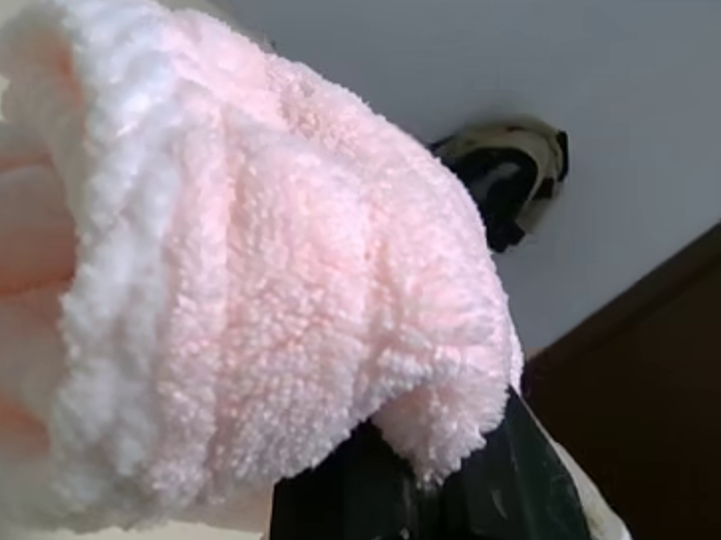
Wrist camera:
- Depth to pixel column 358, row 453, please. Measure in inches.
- 3.5 inches.
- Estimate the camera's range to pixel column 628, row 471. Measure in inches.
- 90.8 inches.
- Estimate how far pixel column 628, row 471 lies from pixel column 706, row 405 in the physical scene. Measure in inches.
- 11.5 inches.
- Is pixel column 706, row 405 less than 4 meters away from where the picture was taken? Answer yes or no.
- Yes.
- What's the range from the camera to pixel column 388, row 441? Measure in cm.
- 9.0 centimeters.
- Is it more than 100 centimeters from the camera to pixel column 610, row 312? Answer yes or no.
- Yes.
